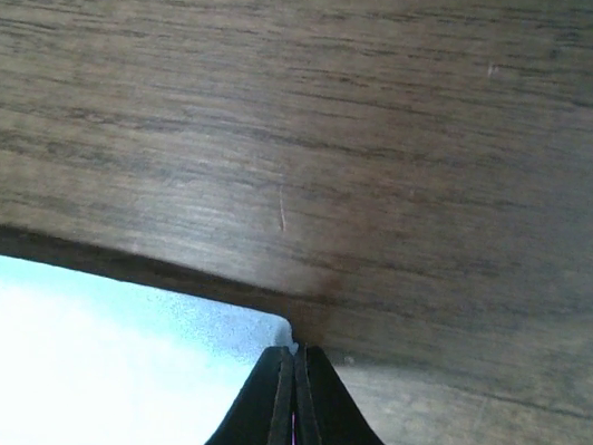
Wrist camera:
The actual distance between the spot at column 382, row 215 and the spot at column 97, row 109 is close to 6.2 cm.
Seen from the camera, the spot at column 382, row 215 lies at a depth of 8.7 cm.
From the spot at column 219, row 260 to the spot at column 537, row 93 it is 6.9 cm.
